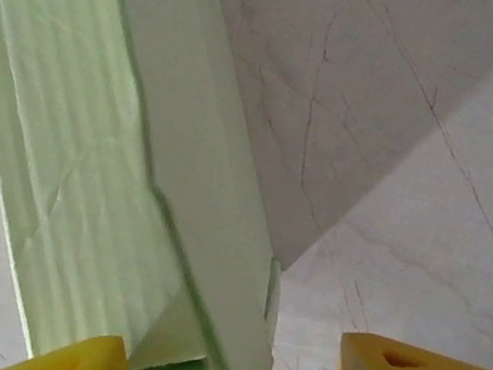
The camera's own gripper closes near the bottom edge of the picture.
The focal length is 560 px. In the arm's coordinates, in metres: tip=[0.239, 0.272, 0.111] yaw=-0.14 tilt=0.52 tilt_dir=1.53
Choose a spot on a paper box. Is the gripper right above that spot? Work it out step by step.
Paper box: pixel (131, 101)
Spot straight below the gripper: (232, 367)
Gap right in the picture ≈ -0.016 m
Gap up in the picture ≈ 0.045 m
Picture right, in the arm's axes = (cos(yaw), sin(yaw)) = (cos(-0.14), sin(-0.14)) = (0.990, -0.140)
Picture up, in the arm's axes = (-sin(yaw), cos(yaw)) = (0.140, 0.990)
Move = gap right * picture right + gap up * picture up = -0.016 * (0.990, -0.140) + 0.045 * (0.140, 0.990) = (-0.010, 0.047) m
Goal = tip + move = (0.239, 0.272) + (-0.010, 0.047) = (0.229, 0.319) m
Length of the move = sqrt((-0.010)^2 + 0.047^2) = 0.048 m
Lined up (within 0.02 m)? 0.048 >= 0.02, so no
